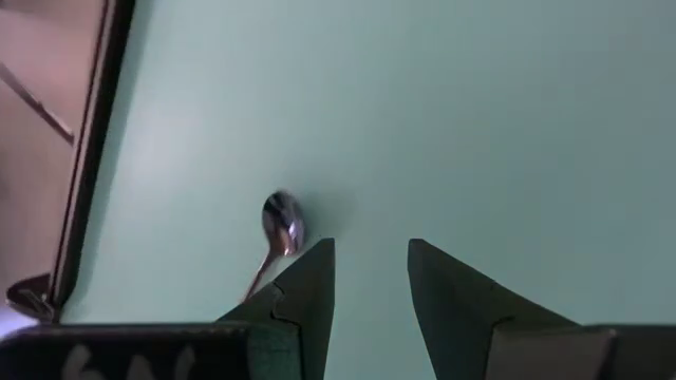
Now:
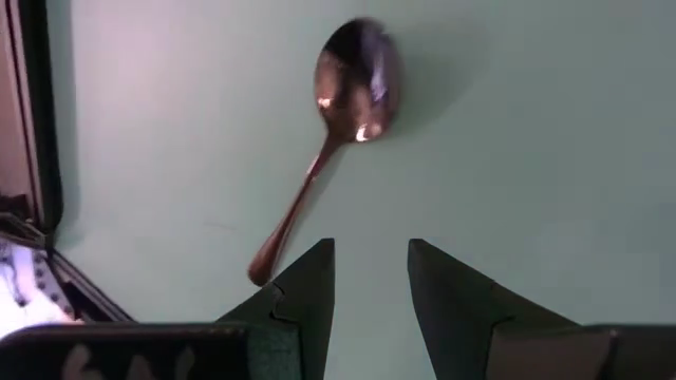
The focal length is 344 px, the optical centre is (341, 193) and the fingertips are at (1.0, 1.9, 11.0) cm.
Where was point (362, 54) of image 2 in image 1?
[282, 213]
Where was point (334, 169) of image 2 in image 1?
[273, 271]
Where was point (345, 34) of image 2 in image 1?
[272, 201]
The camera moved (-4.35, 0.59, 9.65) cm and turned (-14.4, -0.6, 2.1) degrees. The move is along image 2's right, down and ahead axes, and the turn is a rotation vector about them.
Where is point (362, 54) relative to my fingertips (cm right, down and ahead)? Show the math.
Match in image 1: (282, 213)
Lens distortion: small
Corrected for the turn = (282, 213) rotated by (14.4, 0.6, -2.1) degrees = (284, 128)
Shift in x = 284 - 362 = -78 px
Pixels from centre = 284 - 341 = -57 px
Depth = (focal length · move right - pixels from centre · move ahead) / shift = (344 · (-4.35) - (-57) · 9.65) / (-78) = (-1496.4 - (-550.05)) / (-78) = -946.35 / (-78) = 12.1 cm
Right of the camera = (x - centre x) · depth / focal length = (362 - 341) · 12.1 / 344 = 0.7 cm
Down from the camera = (y - centre y) · depth / focal length = (54 - 193) · 12.1 / 344 = -4.9 cm
From the fingertips = (right, down, depth) - fingertips = (0.7, -4.9, 12.1) - (1.0, 1.9, 11.0) = (-0.3, -6.8, 1.1) cm
Would closing now pinch that exact spot? no
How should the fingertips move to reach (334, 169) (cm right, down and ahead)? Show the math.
Match in image 1: (273, 271)
Lens distortion: small
Corrected for the turn = (273, 271) rotated by (14.4, 0.6, -2.1) degrees = (280, 185)
Shift in x = 280 - 334 = -54 px
Pixels from centre = 280 - 341 = -61 px
Depth = (focal length · move right - pixels from centre · move ahead) / shift = (344 · (-4.35) - (-61) · 9.65) / (-54) = (-1496.4 - (-588.65)) / (-54) = -907.75 / (-54) = 16.8 cm
Right of the camera = (x - centre x) · depth / focal length = (334 - 341) · 16.8 / 344 = -0.3 cm
Down from the camera = (y - centre y) · depth / focal length = (169 - 193) · 16.8 / 344 = -1.2 cm
From the fingertips = (right, down, depth) - fingertips = (-0.3, -1.2, 16.8) - (1.0, 1.9, 11.0) = (-1.3, -3.1, 5.8) cm
Would closing now pinch that exact spot? no
